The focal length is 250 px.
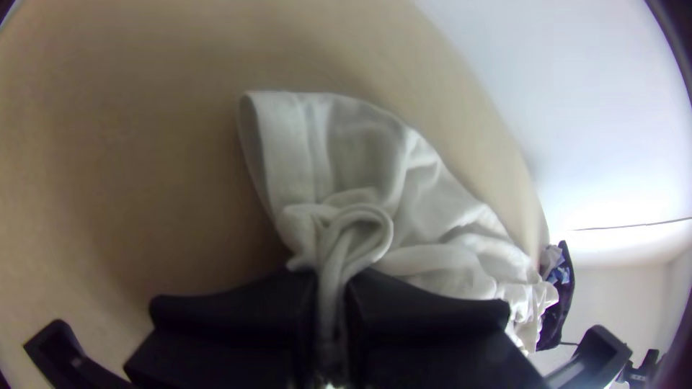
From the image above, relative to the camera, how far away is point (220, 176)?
0.322 feet

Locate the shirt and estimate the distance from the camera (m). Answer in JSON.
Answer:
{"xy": [361, 136], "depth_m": 0.118}

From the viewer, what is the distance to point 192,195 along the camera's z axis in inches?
3.59

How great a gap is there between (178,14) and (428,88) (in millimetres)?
196

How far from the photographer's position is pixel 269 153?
0.096 metres

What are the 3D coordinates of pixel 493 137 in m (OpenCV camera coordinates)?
(0.221, -0.083, 0.273)

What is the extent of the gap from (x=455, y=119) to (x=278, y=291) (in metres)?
0.224

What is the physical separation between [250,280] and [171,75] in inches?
3.95

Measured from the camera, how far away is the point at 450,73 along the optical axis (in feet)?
0.723

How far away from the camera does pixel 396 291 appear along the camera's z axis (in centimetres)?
6.5

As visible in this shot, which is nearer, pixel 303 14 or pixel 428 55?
pixel 303 14

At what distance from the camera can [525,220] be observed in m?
0.359

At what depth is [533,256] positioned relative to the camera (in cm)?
40.6

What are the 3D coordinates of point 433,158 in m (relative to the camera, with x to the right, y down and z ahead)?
(0.070, -0.027, 0.155)

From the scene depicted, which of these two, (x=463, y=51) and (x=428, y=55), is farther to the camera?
(x=463, y=51)

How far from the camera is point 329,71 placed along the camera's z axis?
0.132 metres

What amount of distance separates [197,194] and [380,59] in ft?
0.497

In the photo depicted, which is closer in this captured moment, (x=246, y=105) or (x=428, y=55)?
(x=246, y=105)
